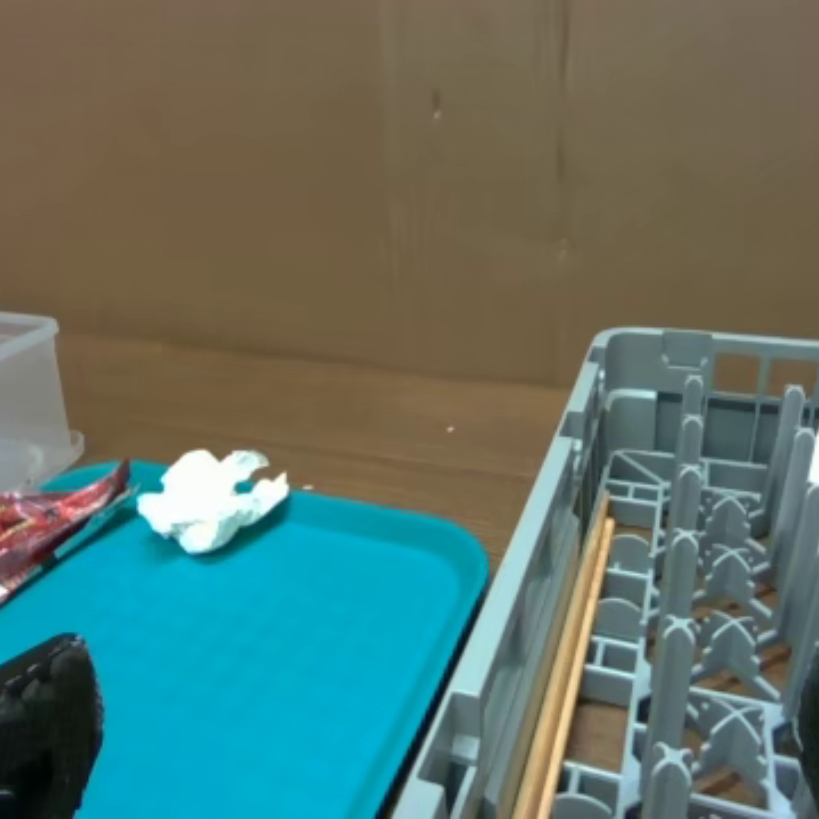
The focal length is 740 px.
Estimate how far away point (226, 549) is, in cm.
43.0
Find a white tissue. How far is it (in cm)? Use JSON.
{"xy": [196, 513], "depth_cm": 41.8}
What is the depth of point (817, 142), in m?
0.499
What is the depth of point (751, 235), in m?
0.538
